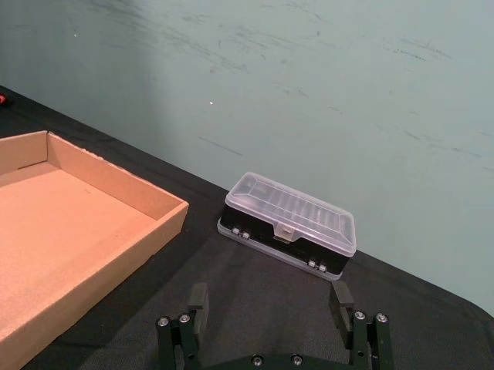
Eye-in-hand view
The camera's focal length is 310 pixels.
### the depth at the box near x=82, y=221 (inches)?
roughly 12.0 inches

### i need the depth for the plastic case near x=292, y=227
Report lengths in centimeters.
roughly 33.5 centimeters

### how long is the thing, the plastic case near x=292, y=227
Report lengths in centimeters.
roughly 15.2 centimeters

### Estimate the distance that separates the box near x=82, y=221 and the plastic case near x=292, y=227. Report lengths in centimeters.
roughly 21.7 centimeters

